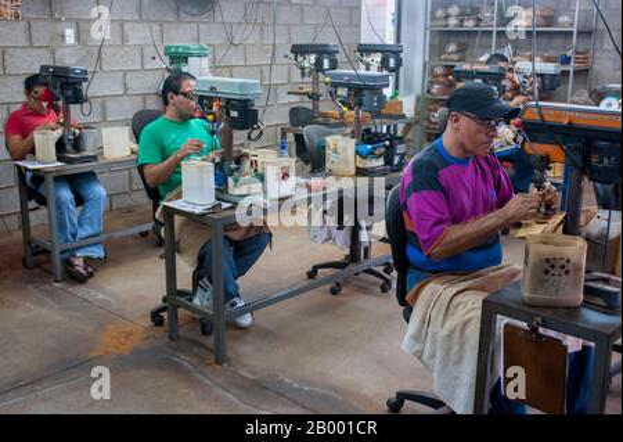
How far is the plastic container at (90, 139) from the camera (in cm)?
366.8
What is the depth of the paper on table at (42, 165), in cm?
347.9
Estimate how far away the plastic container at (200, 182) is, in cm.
258.2
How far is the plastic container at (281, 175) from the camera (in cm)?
268.9
